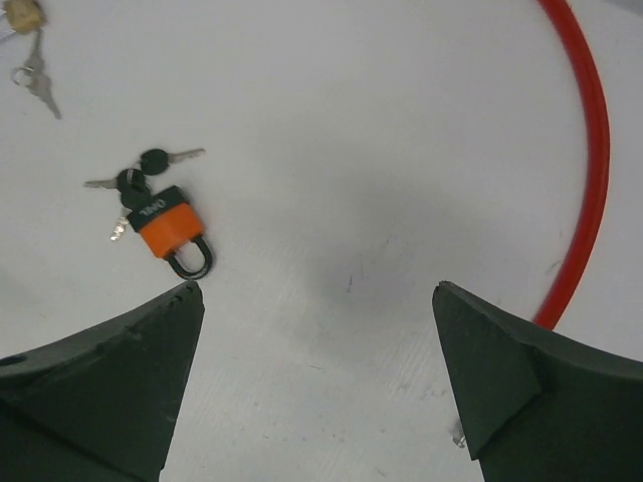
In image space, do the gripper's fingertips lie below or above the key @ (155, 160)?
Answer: below
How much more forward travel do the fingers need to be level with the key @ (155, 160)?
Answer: 173 mm
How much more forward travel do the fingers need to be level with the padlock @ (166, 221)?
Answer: 119 mm
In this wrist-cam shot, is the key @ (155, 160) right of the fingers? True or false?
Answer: false
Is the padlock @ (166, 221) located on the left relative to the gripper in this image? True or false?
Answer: true
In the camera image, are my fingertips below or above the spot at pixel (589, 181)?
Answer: below
